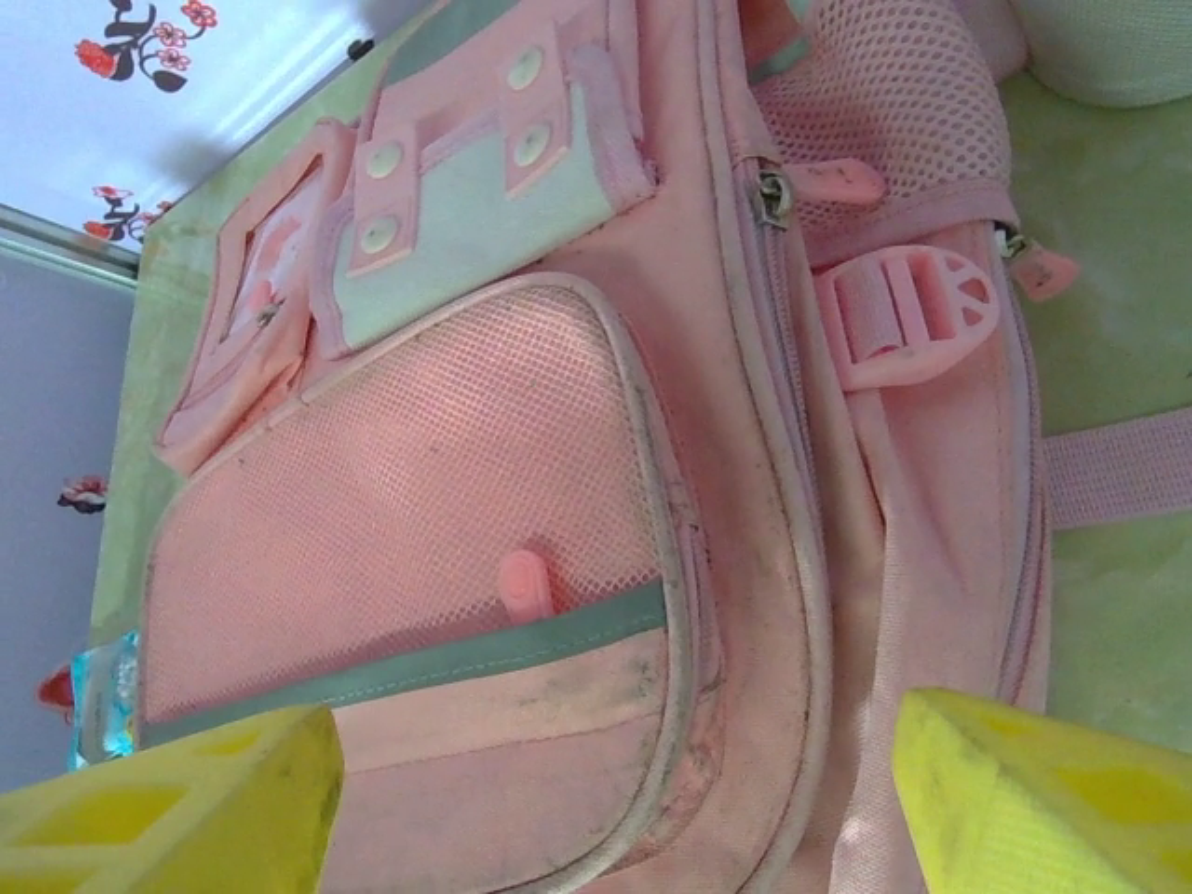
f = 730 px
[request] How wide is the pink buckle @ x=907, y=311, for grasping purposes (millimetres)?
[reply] 38 millimetres wide.
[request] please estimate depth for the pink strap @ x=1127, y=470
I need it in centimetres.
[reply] Depth: 18.9 centimetres.
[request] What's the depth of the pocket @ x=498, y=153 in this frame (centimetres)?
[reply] That's 21.2 centimetres.
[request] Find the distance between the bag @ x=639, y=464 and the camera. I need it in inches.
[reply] The camera is 6.3 inches from the bag @ x=639, y=464.
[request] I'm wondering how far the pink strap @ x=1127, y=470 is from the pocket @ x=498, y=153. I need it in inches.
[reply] I'd say 7.6 inches.
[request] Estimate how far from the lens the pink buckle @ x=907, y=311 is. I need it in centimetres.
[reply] The depth is 16.1 centimetres.
